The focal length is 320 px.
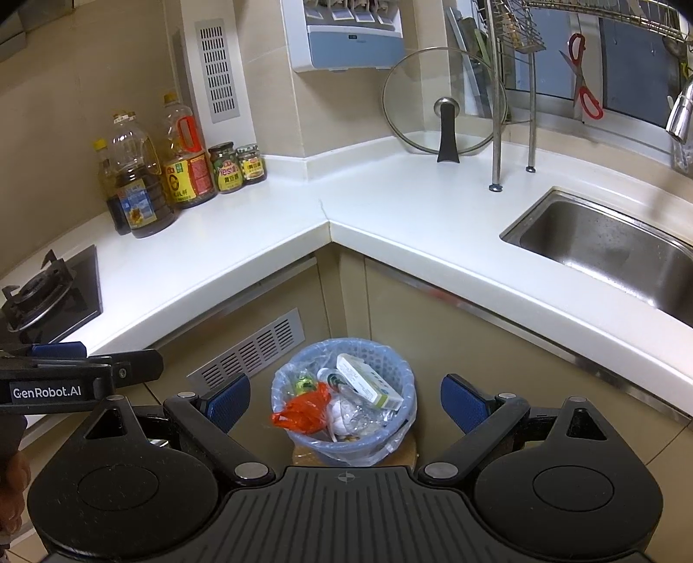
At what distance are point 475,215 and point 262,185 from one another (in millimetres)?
513

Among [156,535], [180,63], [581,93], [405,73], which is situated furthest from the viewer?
[405,73]

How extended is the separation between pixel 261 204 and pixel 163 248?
222 millimetres

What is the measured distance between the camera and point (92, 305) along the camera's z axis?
15.54 inches

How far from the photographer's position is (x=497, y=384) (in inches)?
16.29

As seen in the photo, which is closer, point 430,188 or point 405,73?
point 430,188

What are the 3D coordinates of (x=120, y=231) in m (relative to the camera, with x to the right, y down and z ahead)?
(-0.548, -0.170, 0.649)

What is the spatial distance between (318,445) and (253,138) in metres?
0.770

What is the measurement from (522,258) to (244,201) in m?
0.569

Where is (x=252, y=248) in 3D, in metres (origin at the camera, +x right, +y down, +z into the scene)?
(-0.136, -0.079, 0.477)

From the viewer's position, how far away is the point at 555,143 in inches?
24.55

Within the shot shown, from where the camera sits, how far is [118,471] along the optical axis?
1.87 inches

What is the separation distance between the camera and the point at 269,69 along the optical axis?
0.598m

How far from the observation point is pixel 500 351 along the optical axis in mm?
384

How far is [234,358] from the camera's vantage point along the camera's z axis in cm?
51.2

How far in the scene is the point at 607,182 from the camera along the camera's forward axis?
1.818ft

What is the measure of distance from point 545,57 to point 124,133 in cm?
109.6

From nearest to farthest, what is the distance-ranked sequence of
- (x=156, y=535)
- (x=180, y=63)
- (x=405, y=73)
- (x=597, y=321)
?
(x=156, y=535), (x=597, y=321), (x=180, y=63), (x=405, y=73)

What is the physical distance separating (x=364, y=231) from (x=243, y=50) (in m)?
0.636

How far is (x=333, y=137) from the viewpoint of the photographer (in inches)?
27.58

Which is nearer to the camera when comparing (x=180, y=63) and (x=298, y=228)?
(x=298, y=228)

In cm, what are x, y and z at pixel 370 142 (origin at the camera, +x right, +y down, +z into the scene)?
(7.3, -40.8, 77.0)

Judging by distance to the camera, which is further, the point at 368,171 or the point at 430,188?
the point at 368,171
